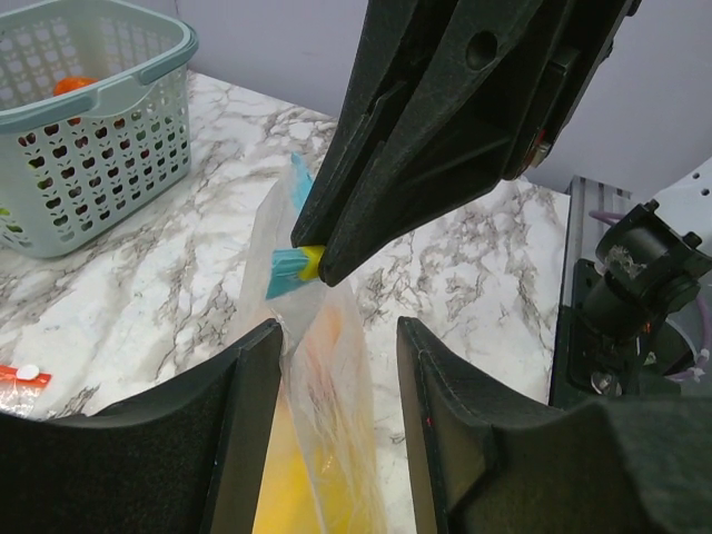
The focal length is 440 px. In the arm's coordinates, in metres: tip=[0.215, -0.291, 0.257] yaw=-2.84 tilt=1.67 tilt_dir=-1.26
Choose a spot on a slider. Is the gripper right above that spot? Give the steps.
Slider: at (309, 259)
Where the gripper would land: (309, 531)
Error right in the picture: about -0.011 m
Error up in the picture: about 0.009 m
Picture right, in the arm's axes = (cos(yaw), sin(yaw)) = (cos(-2.84), sin(-2.84)) = (-0.955, -0.297)
Picture up, in the arm's axes = (-sin(yaw), cos(yaw)) = (0.297, -0.955)
Move = error right * picture right + error up * picture up = -0.011 * (-0.955, -0.297) + 0.009 * (0.297, -0.955) = (0.013, -0.005) m
New position = tip + move = (0.215, -0.291) + (0.013, -0.005) = (0.228, -0.296) m
Distance to move = sqrt(0.013^2 + (-0.005)^2) = 0.014 m
Lined up (within 0.02 m)? 0.014 < 0.02, so yes
